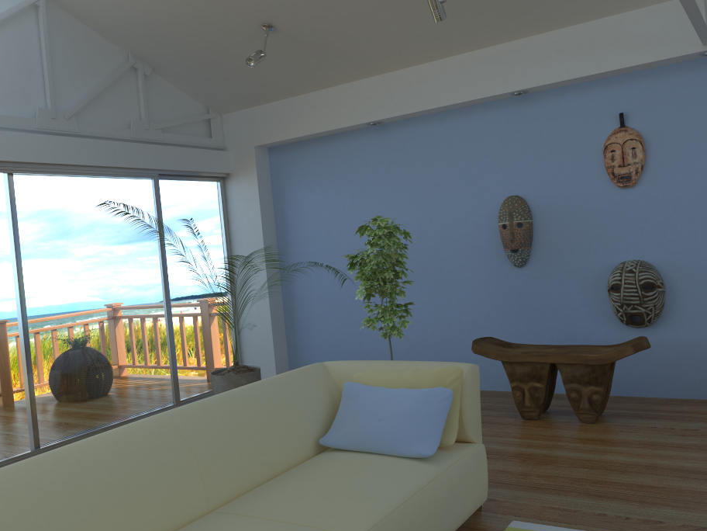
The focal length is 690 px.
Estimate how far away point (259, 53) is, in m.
4.95
